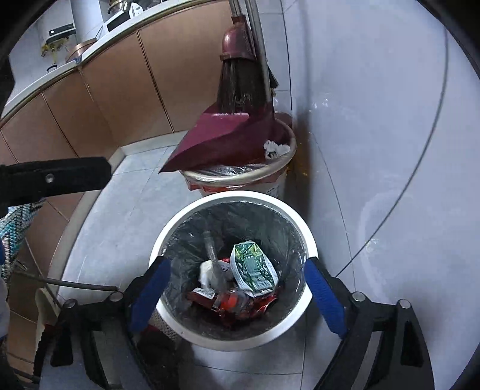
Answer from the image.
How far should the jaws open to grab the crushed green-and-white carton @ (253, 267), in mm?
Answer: ~79 millimetres
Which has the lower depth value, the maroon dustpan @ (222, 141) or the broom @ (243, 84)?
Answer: The broom
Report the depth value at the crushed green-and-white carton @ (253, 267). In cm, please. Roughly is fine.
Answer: ~35 centimetres
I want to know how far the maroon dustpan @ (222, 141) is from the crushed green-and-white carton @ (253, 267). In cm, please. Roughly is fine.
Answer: ~24 centimetres
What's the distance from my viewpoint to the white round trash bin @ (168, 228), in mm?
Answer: ~299 millimetres
